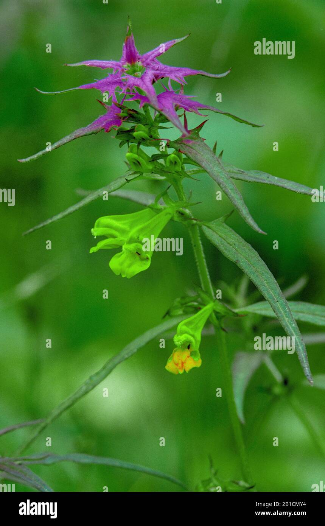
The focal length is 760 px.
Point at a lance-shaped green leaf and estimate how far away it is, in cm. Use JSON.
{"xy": [92, 461], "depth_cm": 20.5}
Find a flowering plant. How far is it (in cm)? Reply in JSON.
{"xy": [177, 207], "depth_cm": 19.0}
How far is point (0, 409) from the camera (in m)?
0.30
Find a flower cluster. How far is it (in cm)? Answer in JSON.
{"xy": [138, 89], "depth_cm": 17.7}
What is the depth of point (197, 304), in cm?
20.1
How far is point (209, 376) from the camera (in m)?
0.30
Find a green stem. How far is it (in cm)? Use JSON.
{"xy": [220, 340], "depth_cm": 20.3}
